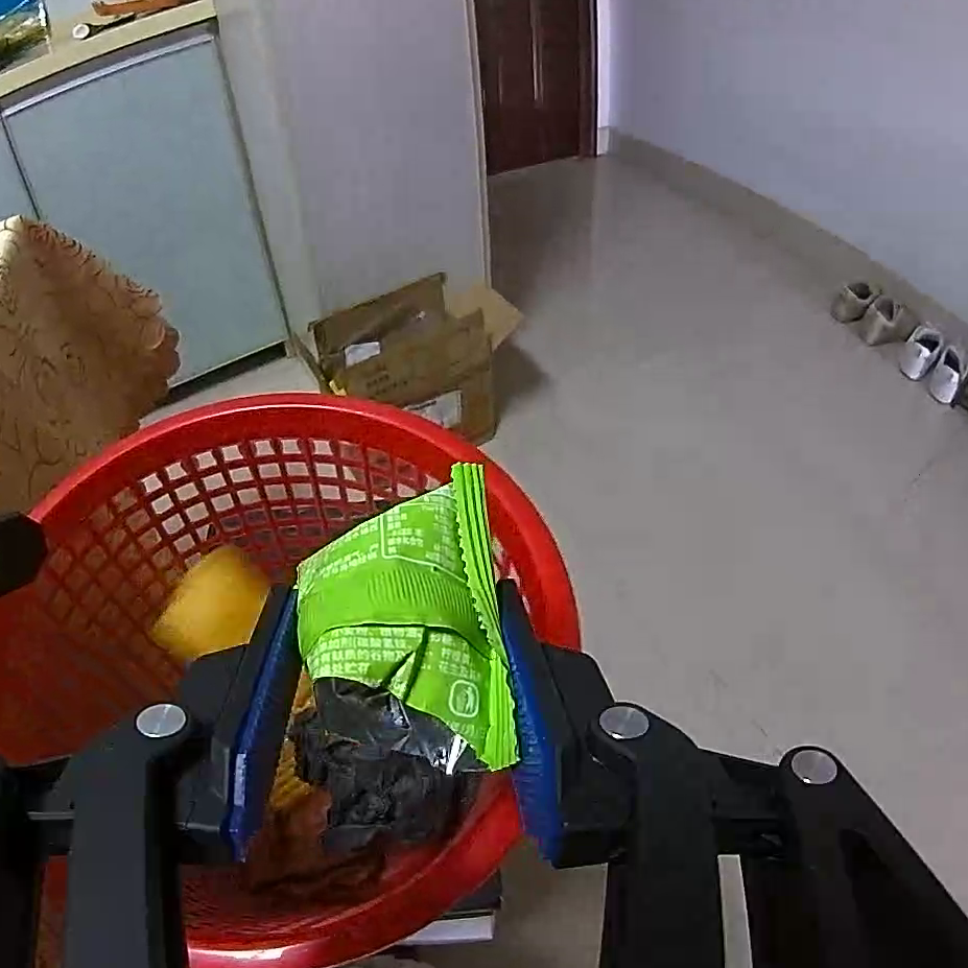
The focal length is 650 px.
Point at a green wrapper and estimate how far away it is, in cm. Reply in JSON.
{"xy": [398, 610], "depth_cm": 9.8}
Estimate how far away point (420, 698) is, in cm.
9.0
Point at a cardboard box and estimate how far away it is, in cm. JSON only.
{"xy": [415, 346], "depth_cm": 95.5}
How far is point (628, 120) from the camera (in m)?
1.938
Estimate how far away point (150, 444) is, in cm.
24.3
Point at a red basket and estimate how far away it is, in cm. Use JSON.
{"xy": [264, 473], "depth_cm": 26.9}
